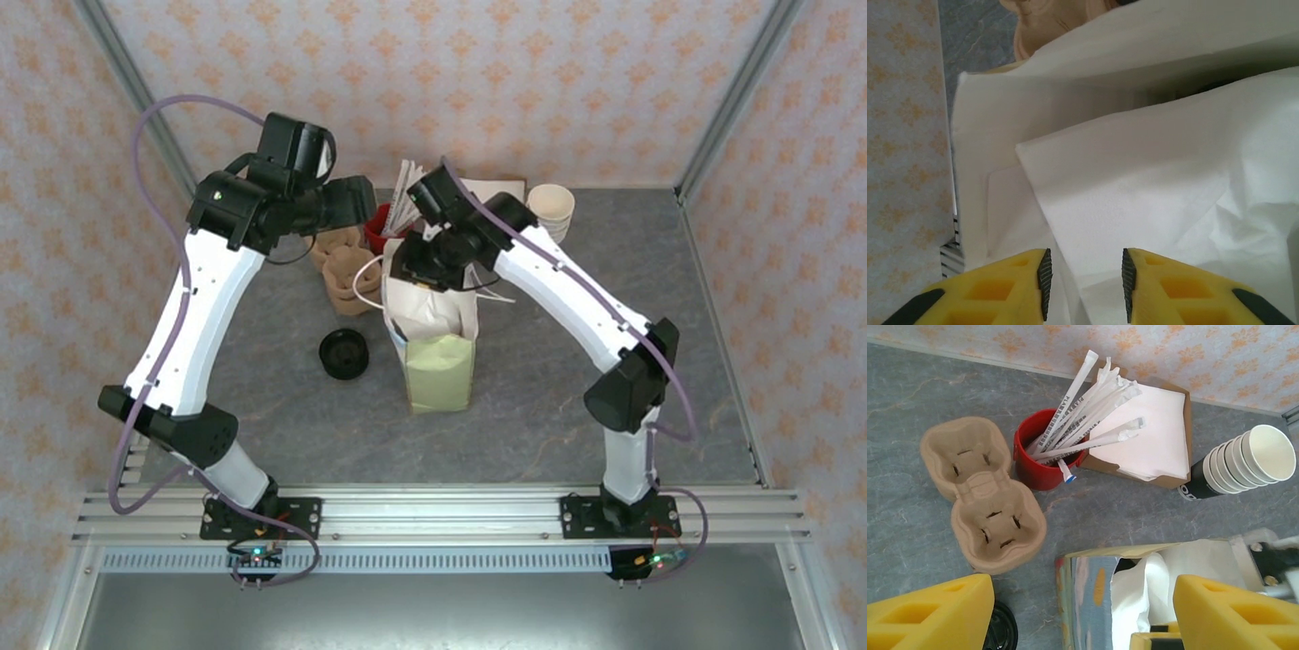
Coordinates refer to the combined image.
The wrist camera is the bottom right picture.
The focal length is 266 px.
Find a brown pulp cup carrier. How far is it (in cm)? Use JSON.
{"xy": [981, 501], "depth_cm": 34.2}
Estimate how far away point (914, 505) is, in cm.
40.8
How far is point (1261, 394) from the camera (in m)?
0.672
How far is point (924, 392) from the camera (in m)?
0.461
